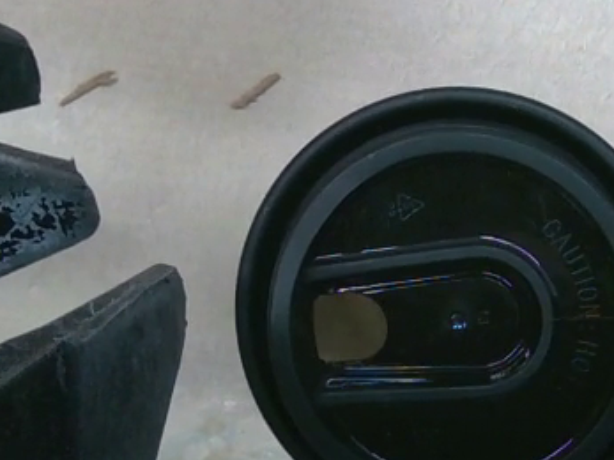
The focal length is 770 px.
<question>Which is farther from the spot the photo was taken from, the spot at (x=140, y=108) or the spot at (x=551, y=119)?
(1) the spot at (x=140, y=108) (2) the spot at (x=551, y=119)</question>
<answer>1</answer>
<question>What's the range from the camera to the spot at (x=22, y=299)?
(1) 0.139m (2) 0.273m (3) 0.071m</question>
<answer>2</answer>
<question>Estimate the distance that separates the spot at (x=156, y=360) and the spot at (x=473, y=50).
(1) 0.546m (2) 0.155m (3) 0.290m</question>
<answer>2</answer>
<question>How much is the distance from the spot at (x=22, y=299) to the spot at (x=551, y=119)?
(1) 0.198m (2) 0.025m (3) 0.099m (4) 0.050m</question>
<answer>1</answer>
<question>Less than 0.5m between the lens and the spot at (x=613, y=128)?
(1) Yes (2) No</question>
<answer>1</answer>
